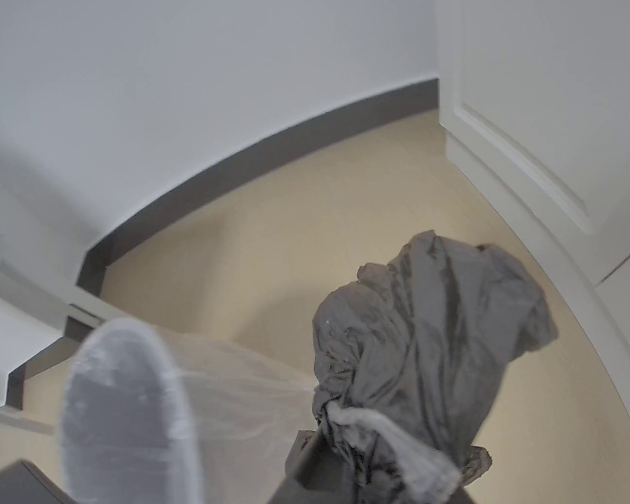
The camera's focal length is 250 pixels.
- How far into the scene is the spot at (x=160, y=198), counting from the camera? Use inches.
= 25.9
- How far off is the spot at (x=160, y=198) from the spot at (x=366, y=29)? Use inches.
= 25.9
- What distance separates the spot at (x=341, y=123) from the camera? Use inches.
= 23.9
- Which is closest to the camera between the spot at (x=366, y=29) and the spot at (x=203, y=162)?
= spot at (x=366, y=29)
